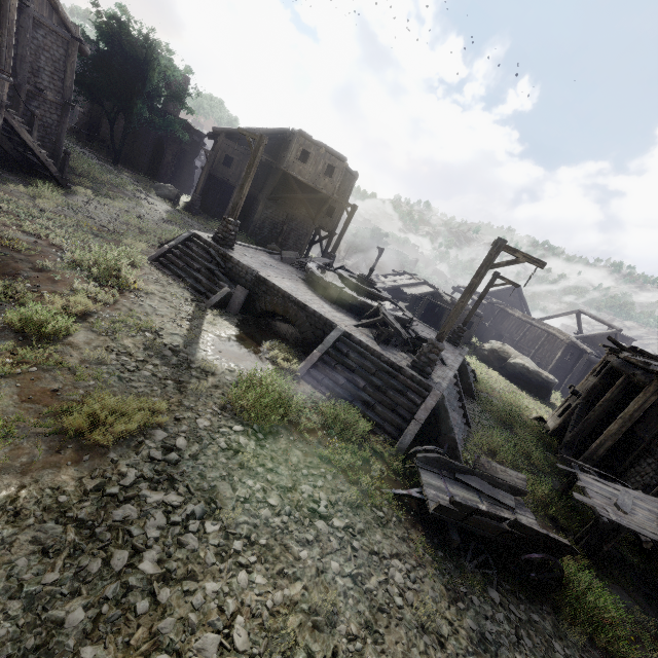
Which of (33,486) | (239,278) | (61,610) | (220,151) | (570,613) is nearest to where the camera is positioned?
(61,610)

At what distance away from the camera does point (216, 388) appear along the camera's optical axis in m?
7.71

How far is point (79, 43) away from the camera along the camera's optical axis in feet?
53.9

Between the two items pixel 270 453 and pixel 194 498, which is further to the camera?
pixel 270 453

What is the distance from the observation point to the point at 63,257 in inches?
394

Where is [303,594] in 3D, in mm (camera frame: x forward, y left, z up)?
(4473, 342, -3613)

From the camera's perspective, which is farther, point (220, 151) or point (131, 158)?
point (131, 158)

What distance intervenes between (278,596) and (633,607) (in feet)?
29.2

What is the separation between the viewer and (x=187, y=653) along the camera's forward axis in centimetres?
342

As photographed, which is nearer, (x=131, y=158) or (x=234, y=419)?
(x=234, y=419)

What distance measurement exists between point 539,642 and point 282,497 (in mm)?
4930

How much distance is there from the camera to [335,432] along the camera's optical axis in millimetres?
8328

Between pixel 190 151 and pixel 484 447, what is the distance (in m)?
39.9

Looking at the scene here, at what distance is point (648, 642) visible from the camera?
263 inches

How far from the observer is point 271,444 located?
686 cm

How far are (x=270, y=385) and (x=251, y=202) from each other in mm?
28564

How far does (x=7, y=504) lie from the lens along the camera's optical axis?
3.84m

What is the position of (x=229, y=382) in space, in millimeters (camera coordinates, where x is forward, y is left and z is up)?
(8148, 2457, -1337)

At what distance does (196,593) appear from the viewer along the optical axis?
12.9 ft

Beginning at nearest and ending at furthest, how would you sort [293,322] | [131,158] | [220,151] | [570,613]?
[570,613]
[293,322]
[220,151]
[131,158]

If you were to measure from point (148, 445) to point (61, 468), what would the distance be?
3.79 ft

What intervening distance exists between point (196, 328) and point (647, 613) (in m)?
13.2

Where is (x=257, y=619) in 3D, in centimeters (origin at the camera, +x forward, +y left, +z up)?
(397, 86, -351)
